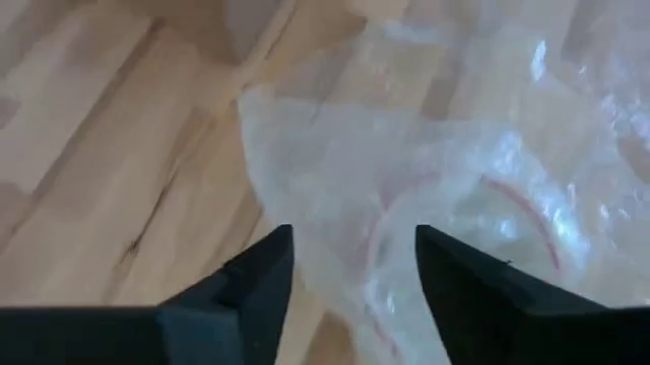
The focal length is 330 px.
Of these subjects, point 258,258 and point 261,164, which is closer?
point 258,258

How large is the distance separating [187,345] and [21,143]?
0.287m

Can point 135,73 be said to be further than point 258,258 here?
Yes

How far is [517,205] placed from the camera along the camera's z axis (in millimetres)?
252

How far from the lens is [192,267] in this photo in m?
0.230

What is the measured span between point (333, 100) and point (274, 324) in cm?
20.3

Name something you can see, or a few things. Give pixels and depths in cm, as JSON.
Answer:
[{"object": "raised wrap", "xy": [335, 193], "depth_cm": 24.5}]

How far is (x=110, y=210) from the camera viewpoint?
0.762 feet

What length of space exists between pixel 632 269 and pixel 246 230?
0.294 meters

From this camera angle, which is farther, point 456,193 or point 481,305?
point 456,193

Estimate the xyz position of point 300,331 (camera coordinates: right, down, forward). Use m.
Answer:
(-0.019, 0.101, 0.227)

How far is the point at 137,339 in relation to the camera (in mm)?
35

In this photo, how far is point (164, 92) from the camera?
0.249 meters

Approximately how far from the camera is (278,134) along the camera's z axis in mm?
249

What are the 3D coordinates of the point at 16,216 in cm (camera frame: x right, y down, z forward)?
(-21.7, 2.2, 22.7)

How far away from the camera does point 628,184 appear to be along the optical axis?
261 mm

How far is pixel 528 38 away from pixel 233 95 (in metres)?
0.252

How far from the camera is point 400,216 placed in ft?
0.803
